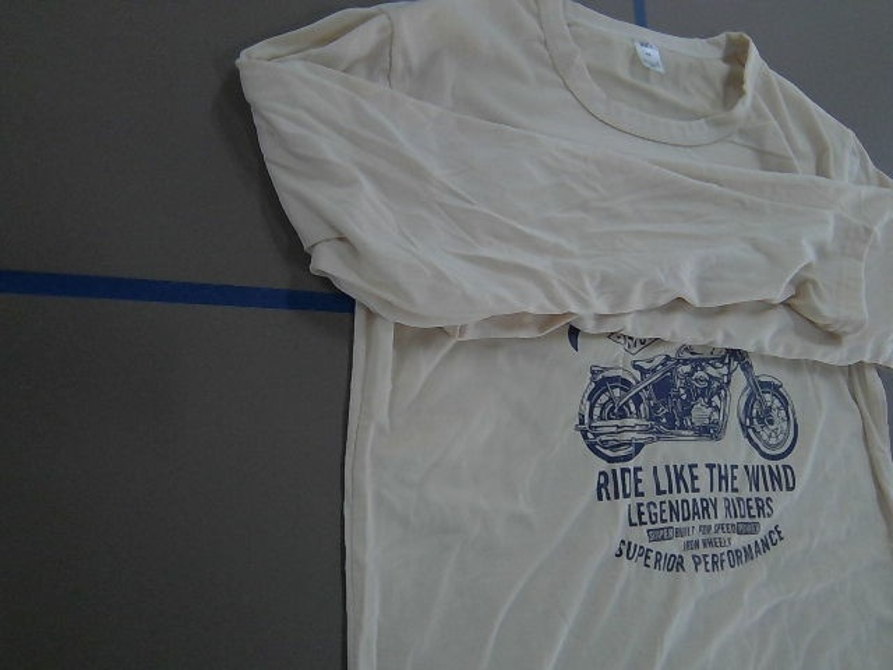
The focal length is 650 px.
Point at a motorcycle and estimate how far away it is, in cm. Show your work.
Position in the image: (667, 398)
Endpoints: (685, 345), (686, 440)
Size in the image = √((686 - 685)² + (440 - 345)²) = 95 px
Real size ≈ 5.9 cm
Depth = focal length × real size / size in the image = 650 × 5.9 / 95 = 40.4 cm
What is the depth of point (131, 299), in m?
0.286
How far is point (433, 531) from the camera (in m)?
0.320
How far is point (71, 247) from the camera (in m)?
0.281
